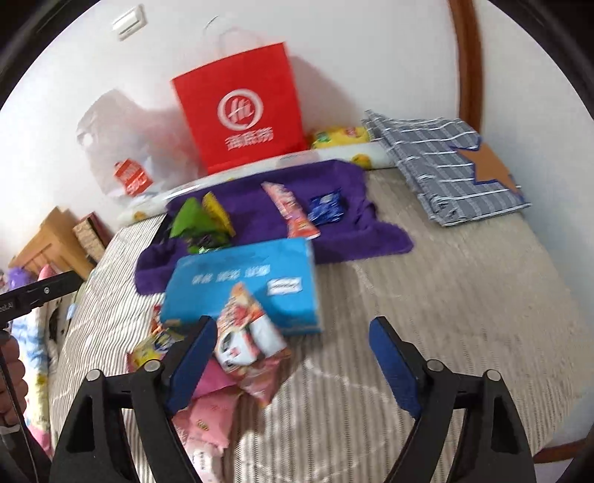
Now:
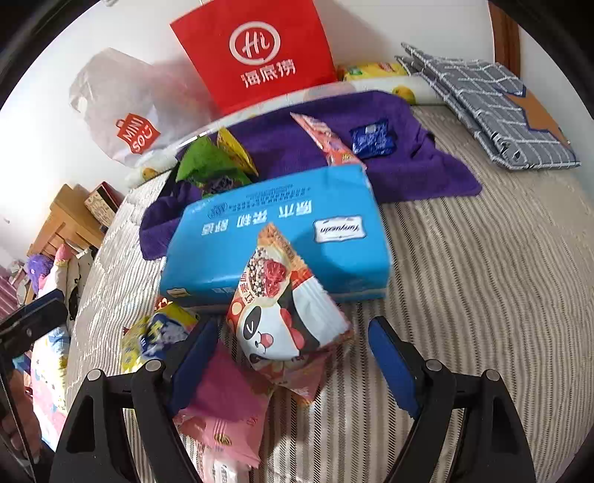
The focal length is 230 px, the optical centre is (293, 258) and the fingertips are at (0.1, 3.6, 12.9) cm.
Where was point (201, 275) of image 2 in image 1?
[192, 312]
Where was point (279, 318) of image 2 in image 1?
[243, 339]
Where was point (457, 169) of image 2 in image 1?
[391, 233]
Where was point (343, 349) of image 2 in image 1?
[290, 366]
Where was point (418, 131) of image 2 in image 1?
[361, 203]
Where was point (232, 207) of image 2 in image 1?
[214, 265]
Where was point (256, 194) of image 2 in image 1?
[231, 257]
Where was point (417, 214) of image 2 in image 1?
[353, 271]
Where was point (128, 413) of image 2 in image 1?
[127, 413]
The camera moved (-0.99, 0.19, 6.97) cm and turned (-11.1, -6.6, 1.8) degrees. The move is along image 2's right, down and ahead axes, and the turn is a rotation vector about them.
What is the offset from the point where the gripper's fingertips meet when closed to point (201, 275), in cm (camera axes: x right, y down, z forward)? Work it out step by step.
In image 1: (192, 312)
Lens distortion: too large to triangulate
Depth by eye ≈ 13.5 cm
Right of the camera ≈ -5.7 cm
Down from the camera ≈ 1.1 cm
Offset = (right, down, depth) − fingertips = (-5.7, 1.1, 13.5) − (0.1, 3.6, 12.9) = (-5.8, -2.5, 0.6) cm
Is that point where the fingertips would close? no
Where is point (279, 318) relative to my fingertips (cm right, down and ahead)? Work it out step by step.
In image 1: (243, 339)
Lens distortion: too large to triangulate
Depth by eye ≈ 9.6 cm
Right of the camera = (x − centre x) × depth / focal length = (279 − 293) × 9.6 / 230 = -0.6 cm
Down from the camera = (y − centre y) × depth / focal length = (318 − 258) × 9.6 / 230 = 2.5 cm
Offset = (right, down, depth) − fingertips = (-0.6, 2.5, 9.6) − (0.1, 3.6, 12.9) = (-0.7, -1.1, -3.3) cm
Is that point where the fingertips would close? no
